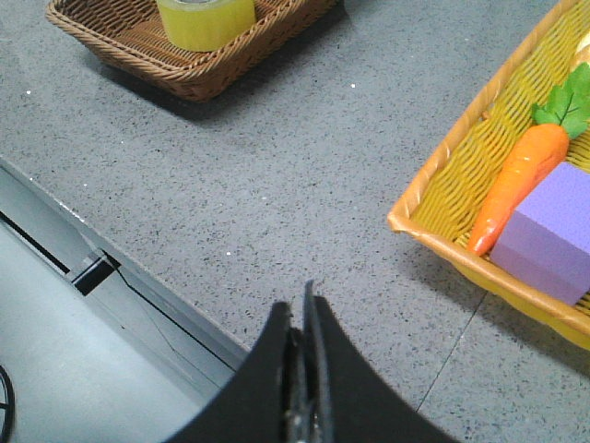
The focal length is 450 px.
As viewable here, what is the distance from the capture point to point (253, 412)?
6.8cm

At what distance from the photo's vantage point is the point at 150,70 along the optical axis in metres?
0.425

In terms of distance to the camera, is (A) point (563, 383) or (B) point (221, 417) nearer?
(B) point (221, 417)

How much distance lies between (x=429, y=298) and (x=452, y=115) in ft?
0.680

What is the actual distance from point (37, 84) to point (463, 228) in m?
0.488

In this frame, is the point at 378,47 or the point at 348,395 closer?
the point at 348,395

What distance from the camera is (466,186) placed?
346 millimetres

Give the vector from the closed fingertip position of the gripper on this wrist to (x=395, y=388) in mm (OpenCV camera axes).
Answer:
(63, 81, 175)

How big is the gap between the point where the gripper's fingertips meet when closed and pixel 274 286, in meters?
0.229

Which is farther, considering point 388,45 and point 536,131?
point 388,45

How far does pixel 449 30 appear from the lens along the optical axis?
0.546 m

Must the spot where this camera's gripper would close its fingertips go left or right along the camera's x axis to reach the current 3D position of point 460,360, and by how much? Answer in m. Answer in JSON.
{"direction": "right", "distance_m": 0.108}

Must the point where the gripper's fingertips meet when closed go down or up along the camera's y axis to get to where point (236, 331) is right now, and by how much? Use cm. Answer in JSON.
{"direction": "down", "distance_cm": 5.4}

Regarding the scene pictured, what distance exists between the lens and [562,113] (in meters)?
0.386

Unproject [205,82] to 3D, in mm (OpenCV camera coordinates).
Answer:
(-84, -123, 438)

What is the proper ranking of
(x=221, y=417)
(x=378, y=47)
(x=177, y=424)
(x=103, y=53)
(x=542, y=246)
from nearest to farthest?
(x=221, y=417), (x=542, y=246), (x=103, y=53), (x=378, y=47), (x=177, y=424)

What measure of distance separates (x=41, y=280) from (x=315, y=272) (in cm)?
133.3

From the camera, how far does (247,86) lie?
50.0 cm

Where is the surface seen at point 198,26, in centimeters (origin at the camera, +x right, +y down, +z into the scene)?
(-10.2, -20.0, 49.7)

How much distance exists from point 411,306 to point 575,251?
0.109m

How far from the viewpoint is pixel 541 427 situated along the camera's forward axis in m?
0.272

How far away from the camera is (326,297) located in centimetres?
33.5

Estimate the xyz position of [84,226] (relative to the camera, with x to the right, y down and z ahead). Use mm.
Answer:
(-182, 14, 400)

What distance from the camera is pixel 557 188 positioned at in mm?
295

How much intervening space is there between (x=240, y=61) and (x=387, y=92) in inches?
6.17

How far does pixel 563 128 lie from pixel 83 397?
1.233 m

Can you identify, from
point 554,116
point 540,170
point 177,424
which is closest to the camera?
point 540,170
